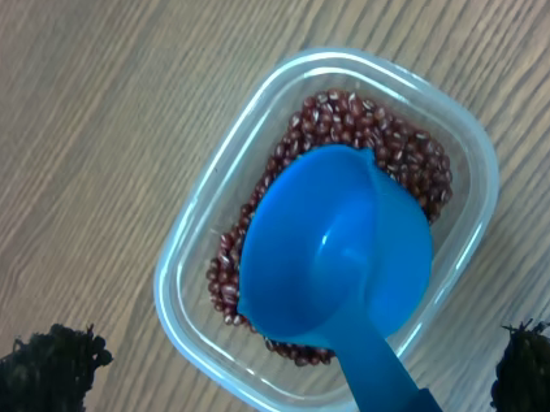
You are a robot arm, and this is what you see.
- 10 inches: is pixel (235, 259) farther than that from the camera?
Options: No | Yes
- No
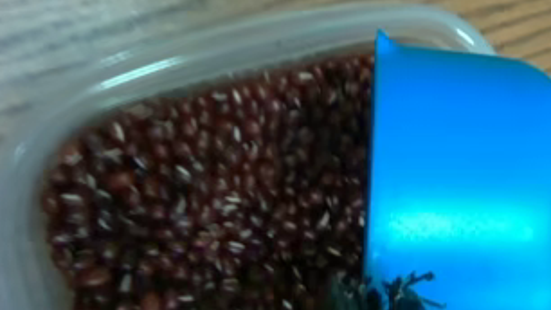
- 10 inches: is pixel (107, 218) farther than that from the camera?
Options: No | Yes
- No
